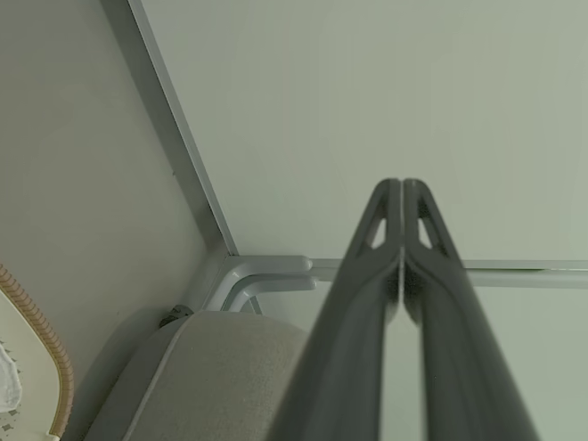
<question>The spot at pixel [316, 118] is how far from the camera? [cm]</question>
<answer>69.3 centimeters</answer>
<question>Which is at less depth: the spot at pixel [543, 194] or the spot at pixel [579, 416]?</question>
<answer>the spot at pixel [543, 194]</answer>
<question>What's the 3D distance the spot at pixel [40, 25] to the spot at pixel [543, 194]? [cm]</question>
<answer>76.1 centimeters</answer>
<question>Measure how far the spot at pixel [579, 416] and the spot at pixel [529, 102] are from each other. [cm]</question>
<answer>88.5 centimeters</answer>
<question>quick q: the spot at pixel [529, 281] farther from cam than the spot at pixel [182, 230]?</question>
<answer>no</answer>
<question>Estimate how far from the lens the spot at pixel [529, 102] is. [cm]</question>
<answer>56.5 centimeters</answer>
